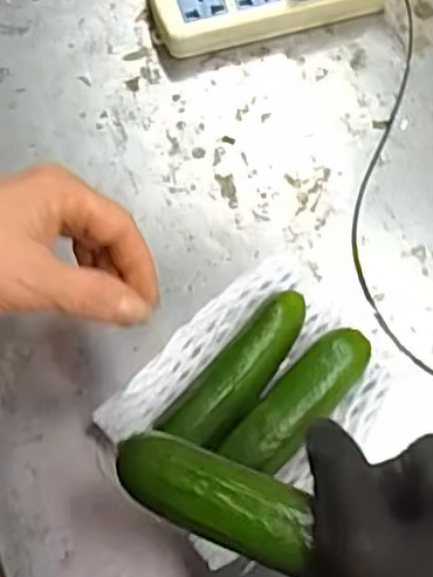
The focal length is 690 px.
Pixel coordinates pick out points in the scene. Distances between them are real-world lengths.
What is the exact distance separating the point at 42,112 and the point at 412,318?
0.300 m

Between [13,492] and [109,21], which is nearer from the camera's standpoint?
[13,492]

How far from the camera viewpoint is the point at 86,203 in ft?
1.091

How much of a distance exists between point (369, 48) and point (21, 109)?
27.0 cm

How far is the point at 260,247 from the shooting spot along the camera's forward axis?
0.479m

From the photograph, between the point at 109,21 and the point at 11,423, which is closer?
the point at 11,423

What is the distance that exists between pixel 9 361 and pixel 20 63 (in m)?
0.220

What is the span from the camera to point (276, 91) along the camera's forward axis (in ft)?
1.652

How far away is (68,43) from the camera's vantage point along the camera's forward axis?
0.512m

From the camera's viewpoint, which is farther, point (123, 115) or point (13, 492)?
point (123, 115)

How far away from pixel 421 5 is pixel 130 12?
23.4 cm

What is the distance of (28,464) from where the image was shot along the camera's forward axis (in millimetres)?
454

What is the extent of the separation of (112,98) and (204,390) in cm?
22.9

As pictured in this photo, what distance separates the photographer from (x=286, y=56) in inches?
20.25

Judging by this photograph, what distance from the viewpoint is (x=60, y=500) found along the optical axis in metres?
0.451

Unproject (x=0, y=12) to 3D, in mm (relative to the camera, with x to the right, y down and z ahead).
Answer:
(-171, -218, 518)

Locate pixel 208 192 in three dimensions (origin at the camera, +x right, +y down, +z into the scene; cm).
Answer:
(-0.5, -7.0, 48.7)

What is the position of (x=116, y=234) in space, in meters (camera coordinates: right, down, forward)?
(-0.049, -0.029, 0.345)

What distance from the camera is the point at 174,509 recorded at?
32.2cm

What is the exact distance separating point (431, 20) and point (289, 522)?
0.395m

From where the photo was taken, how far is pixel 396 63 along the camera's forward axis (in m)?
0.505
